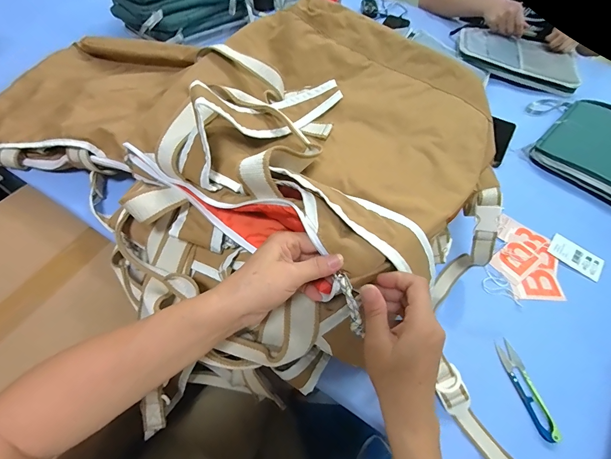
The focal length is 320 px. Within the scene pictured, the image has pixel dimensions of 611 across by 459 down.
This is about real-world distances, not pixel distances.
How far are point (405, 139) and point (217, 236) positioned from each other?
269 mm

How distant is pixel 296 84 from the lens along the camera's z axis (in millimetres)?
492

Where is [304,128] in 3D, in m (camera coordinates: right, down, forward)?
(-0.001, -0.134, 0.428)

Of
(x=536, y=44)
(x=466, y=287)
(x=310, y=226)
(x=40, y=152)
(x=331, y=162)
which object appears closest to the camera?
(x=310, y=226)

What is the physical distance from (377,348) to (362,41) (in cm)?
44.0

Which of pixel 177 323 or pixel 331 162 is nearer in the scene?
pixel 177 323

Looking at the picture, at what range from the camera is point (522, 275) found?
1.682 ft

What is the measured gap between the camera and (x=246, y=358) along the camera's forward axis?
0.338 m

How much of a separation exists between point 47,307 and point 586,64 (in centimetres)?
145.4

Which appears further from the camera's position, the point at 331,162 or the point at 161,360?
the point at 331,162

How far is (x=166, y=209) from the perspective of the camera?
368 millimetres

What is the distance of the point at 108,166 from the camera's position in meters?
0.518

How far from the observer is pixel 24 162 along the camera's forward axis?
22.03 inches

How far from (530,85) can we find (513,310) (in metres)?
0.651

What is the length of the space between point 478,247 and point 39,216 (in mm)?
762

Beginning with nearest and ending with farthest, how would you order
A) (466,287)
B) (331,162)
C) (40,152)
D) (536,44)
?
(331,162) < (466,287) < (40,152) < (536,44)

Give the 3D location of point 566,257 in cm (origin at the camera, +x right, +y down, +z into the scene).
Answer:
(43.7, 4.7, 54.0)

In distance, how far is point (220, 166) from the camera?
1.234ft

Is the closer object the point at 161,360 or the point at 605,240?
the point at 161,360

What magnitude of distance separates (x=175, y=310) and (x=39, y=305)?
35.1 cm

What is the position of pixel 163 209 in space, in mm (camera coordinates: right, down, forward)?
(-161, -23, 366)

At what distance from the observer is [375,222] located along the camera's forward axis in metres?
0.315

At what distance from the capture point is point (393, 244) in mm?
305
